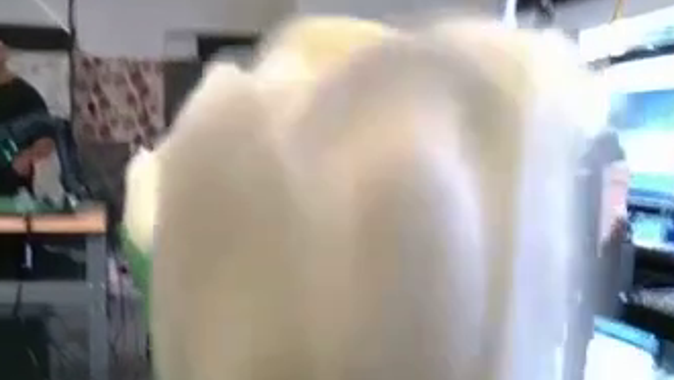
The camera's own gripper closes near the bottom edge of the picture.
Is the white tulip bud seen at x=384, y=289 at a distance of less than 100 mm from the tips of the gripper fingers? yes
